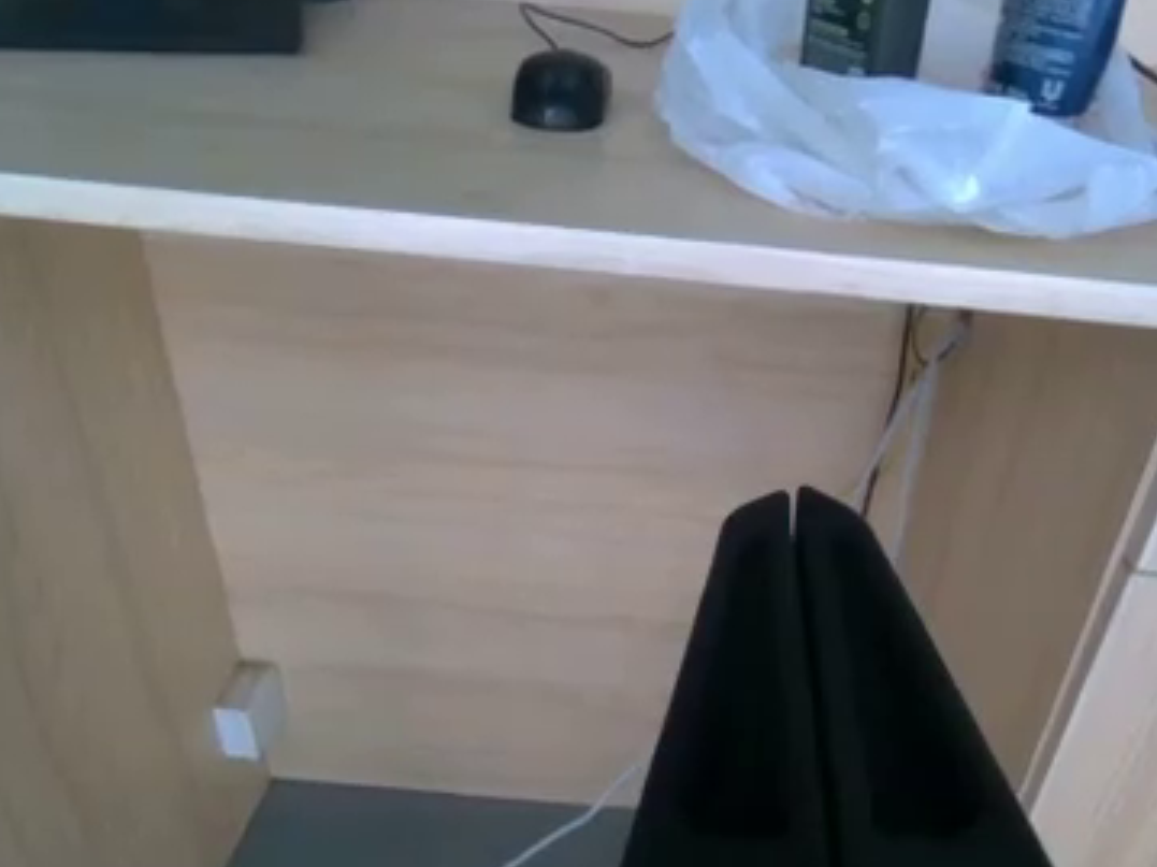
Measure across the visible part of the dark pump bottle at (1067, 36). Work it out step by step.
Real size ≈ 5.6 cm
Opposite edges: (1001, 20), (1111, 48)
Size in the image = √((1111 − 1001)² + (48 − 20)²) = 114 px
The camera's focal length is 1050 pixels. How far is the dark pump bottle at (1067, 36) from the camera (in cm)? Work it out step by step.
Depth = focal length × real size / size in the image = 1050 × 5.6 / 114 = 51.6 cm
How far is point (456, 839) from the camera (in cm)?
118.3
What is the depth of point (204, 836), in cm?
109.4
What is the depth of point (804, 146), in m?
0.432
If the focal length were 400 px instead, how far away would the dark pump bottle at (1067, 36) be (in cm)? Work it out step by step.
Depth = focal length × real size / size in the image = 400 × 5.6 / 114 = 19.6 cm
